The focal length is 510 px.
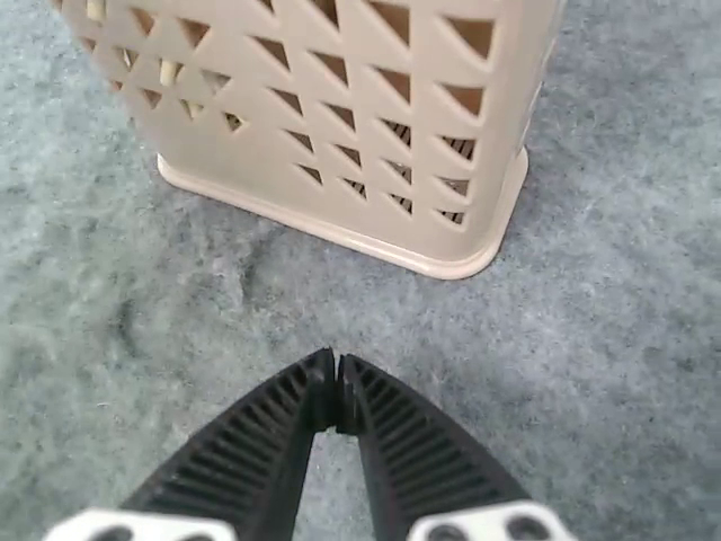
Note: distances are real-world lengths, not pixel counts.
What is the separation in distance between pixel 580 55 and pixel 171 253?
0.193 m

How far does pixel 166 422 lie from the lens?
0.561ft

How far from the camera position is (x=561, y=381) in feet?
0.542

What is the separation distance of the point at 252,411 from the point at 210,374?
0.079 meters

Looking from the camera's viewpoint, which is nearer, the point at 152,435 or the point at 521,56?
the point at 521,56

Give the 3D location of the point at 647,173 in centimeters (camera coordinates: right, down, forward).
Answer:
(11.0, -3.5, 19.4)

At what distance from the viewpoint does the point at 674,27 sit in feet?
0.740

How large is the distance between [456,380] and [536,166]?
0.092m

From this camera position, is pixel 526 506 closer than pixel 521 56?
Yes

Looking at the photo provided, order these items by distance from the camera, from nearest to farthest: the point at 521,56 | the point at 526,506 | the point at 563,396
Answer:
the point at 526,506 → the point at 521,56 → the point at 563,396

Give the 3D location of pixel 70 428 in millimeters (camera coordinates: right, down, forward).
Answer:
(-96, 55, 173)

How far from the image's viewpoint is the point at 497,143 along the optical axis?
0.424ft

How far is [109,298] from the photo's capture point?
0.192 meters

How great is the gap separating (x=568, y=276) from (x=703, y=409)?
0.057 metres

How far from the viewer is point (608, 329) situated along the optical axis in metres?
0.170

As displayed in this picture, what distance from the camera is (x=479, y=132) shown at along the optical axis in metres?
0.123

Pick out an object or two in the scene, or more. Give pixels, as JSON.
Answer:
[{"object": "basket", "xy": [361, 135]}]

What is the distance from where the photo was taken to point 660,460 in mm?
153
